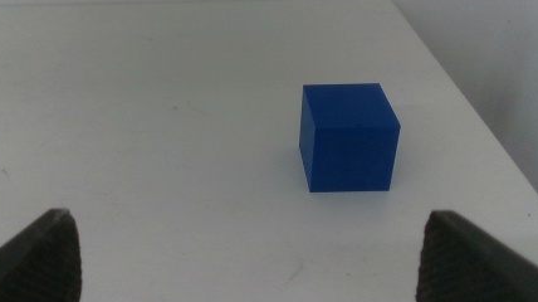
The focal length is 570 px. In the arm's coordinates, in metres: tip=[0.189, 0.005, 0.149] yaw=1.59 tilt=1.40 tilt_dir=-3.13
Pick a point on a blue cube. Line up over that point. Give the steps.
Blue cube: at (350, 121)
Spot straight below the gripper: below the image
Offset right in the image ≈ 0.071 m
Offset up in the image ≈ 0.203 m
Image right, in the arm's axes = (cos(yaw), sin(yaw)) = (cos(1.59), sin(1.59)) = (-0.019, 1.000)
Image up, in the arm's axes = (-sin(yaw), cos(yaw)) = (-1.000, -0.019)
Move = offset right × image right + offset up × image up = 0.071 × (-0.019, 1.000) + 0.203 × (-1.000, -0.019) = (-0.204, 0.067) m
Goal = tip + move = (0.189, 0.005) + (-0.204, 0.067) = (-0.015, 0.072) m
Length of the move = √((-0.204)² + 0.067²) = 0.215 m
Lined up before the move (within 0.02 m)? 0.215 ≥ 0.02, so no
